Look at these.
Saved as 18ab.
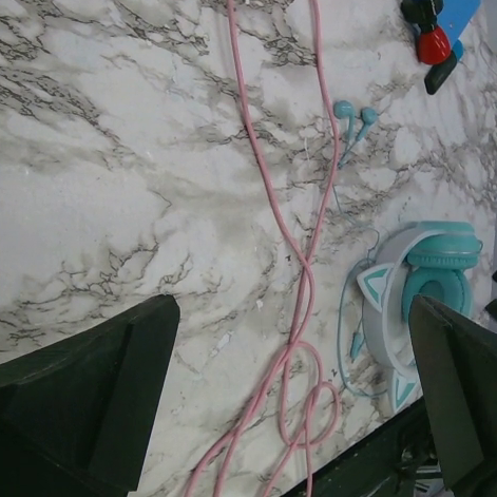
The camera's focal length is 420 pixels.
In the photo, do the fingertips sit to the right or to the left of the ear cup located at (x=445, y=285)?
Left
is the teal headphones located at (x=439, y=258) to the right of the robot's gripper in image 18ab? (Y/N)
Y
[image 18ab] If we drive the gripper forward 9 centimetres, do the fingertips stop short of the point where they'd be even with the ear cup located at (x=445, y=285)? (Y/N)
Y
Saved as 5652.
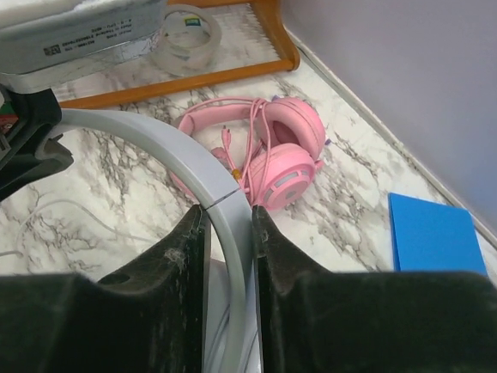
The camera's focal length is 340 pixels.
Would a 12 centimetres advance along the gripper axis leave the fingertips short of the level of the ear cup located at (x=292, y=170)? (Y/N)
Y
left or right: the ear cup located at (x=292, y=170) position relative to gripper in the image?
Right
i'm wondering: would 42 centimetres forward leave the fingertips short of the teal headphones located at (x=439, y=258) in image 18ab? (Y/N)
N
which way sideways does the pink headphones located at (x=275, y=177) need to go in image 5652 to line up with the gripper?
Left
